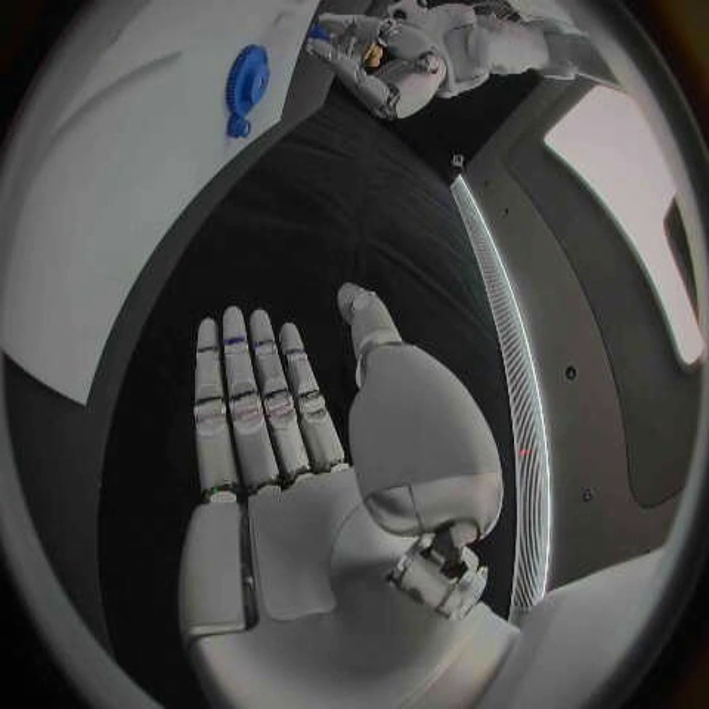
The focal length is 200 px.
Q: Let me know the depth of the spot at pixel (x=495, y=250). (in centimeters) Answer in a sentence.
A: The distance from the camera to the spot at pixel (x=495, y=250) is 182.1 centimeters.
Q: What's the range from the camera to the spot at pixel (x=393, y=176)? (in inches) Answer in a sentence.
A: Measured from the camera, the spot at pixel (x=393, y=176) is 56.9 inches away.
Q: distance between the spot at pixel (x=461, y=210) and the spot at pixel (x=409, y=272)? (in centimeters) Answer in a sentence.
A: Measured in 3D, the distance from the spot at pixel (x=461, y=210) to the spot at pixel (x=409, y=272) is 184.4 centimeters.
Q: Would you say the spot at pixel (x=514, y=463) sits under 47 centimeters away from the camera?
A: No.
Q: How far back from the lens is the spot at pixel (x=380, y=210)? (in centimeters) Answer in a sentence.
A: The spot at pixel (x=380, y=210) appears at a camera distance of 116.8 centimeters.
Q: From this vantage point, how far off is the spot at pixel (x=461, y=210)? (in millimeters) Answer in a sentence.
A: The z-distance from the camera to the spot at pixel (x=461, y=210) is 2095 millimeters.
